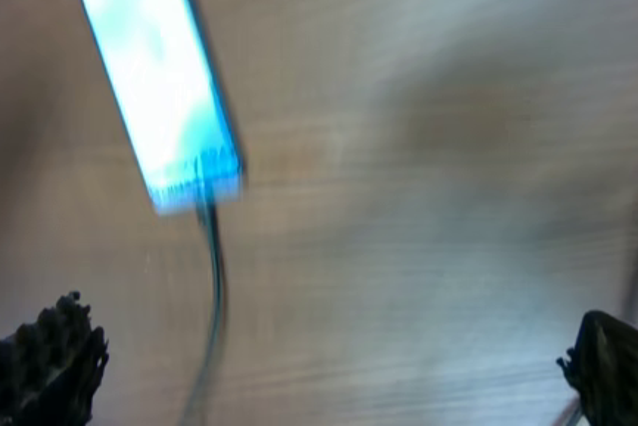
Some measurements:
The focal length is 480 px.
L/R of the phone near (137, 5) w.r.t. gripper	Left.
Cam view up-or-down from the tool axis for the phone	Up.
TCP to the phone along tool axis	24.5cm.
